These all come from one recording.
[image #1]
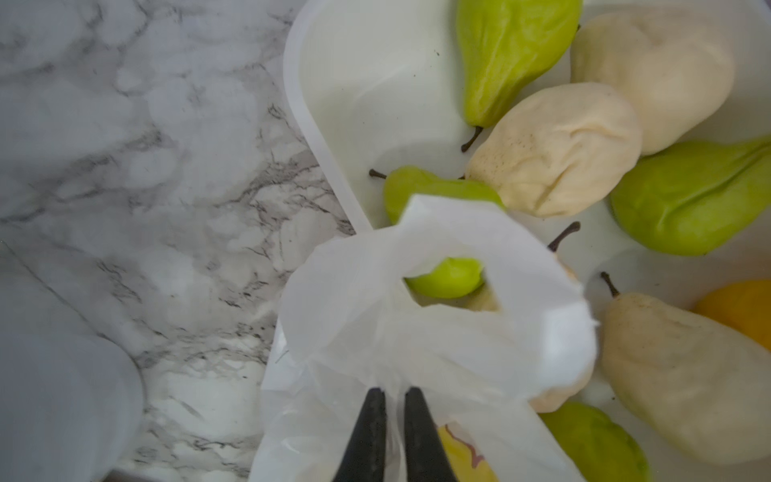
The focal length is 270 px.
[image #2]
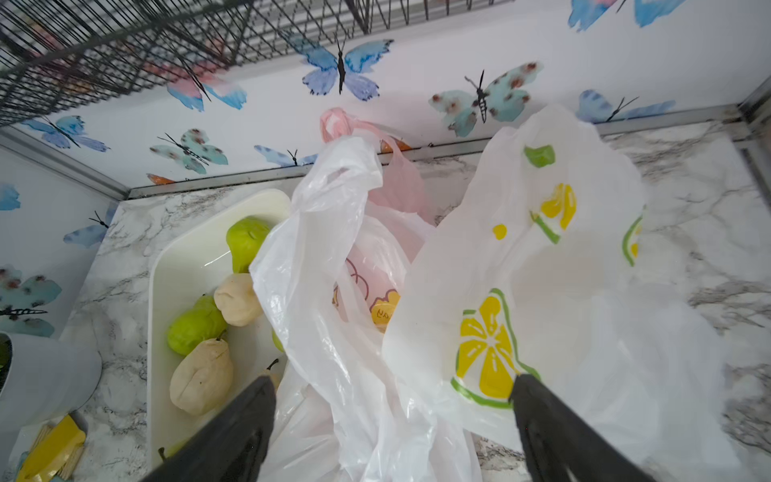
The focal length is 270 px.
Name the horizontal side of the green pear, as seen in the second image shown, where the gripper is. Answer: Right.
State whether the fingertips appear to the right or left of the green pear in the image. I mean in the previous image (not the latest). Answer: Left.
